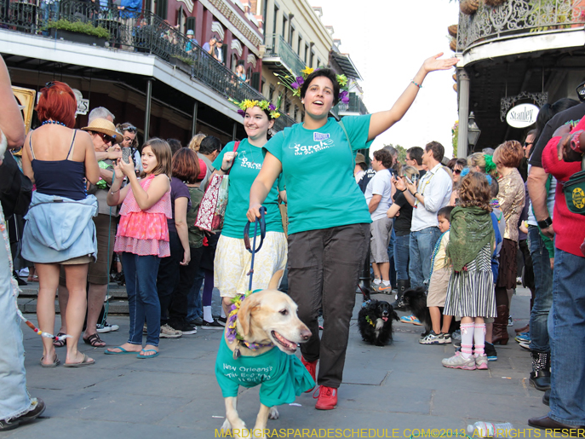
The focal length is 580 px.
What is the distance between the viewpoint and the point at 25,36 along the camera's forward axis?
1525 centimetres

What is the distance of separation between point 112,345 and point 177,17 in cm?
1879

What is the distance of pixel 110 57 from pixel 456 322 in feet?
42.5

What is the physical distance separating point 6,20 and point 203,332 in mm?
12827

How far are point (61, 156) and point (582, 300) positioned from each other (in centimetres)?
392

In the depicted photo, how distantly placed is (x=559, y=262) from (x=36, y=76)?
56.7ft

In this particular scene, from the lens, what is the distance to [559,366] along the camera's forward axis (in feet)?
11.5

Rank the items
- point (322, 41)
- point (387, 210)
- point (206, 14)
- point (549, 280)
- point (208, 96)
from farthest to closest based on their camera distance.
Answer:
point (322, 41) → point (206, 14) → point (208, 96) → point (387, 210) → point (549, 280)

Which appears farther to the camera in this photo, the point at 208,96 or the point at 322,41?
the point at 322,41

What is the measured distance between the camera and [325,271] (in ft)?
13.1

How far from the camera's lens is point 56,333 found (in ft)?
19.6

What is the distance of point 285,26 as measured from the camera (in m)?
36.8

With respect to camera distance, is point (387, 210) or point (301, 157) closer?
point (301, 157)

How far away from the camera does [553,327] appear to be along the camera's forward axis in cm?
363

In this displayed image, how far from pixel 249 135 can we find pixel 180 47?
48.2 ft

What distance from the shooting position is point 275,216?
4892 millimetres

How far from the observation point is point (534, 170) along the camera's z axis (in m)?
4.13

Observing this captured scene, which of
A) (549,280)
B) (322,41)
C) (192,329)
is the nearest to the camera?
(549,280)

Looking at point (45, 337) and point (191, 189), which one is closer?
point (45, 337)

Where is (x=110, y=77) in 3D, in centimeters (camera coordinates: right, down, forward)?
(-571, -443, 1798)

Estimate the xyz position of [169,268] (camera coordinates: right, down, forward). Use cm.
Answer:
(-129, 51, 605)

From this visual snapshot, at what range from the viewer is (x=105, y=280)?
5690 mm

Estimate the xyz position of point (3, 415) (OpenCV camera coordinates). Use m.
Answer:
(-1.57, 1.06, 3.10)
